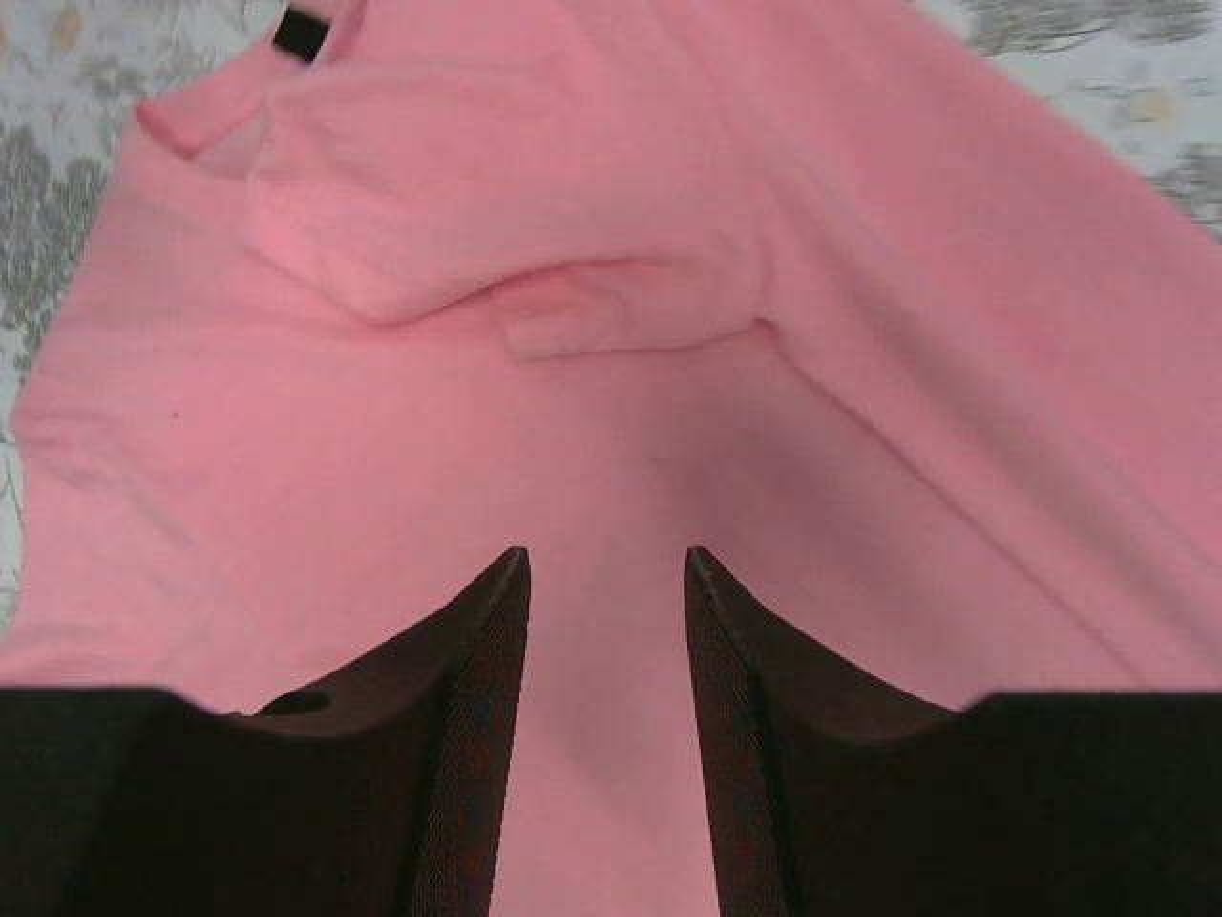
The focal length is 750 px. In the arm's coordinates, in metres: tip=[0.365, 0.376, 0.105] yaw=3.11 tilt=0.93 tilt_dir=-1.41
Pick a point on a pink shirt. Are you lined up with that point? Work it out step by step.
Pink shirt: at (936, 415)
Spot straight below the gripper: (676, 539)
Gap right in the image ≈ 0.077 m
Gap up in the image ≈ 0.037 m
Image right, in the arm's axes = (cos(yaw), sin(yaw)) = (cos(3.11), sin(3.11)) = (-1.000, 0.032)
Image up, in the arm's axes = (-sin(yaw), cos(yaw)) = (-0.032, -1.000)
Move = gap right · image right + gap up · image up = 0.077 · (-1.000, 0.032) + 0.037 · (-0.032, -1.000) = (-0.078, -0.035) m
Target = tip + move = (0.365, 0.376) + (-0.078, -0.035) = (0.287, 0.341) m
Distance to move = √((-0.078)² + (-0.035)²) = 0.085 m
Lined up (within 0.02 m)? 0.085 ≥ 0.02, so no
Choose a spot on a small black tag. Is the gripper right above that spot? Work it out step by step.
Small black tag: at (302, 33)
Spot straight below the gripper: (676, 539)
Gap right in the image ≈ -0.133 m
Gap up in the image ≈ 0.178 m
Image right, in the arm's axes = (cos(yaw), sin(yaw)) = (cos(3.11), sin(3.11)) = (-1.000, 0.032)
Image up, in the arm's axes = (-sin(yaw), cos(yaw)) = (-0.032, -1.000)
Move = gap right · image right + gap up · image up = -0.133 · (-1.000, 0.032) + 0.178 · (-0.032, -1.000) = (0.127, -0.182) m
Target = tip + move = (0.365, 0.376) + (0.127, -0.182) = (0.492, 0.194) m
Distance to move = √(0.127² + (-0.182)²) = 0.222 m
Lined up (within 0.02 m)? 0.222 ≥ 0.02, so no
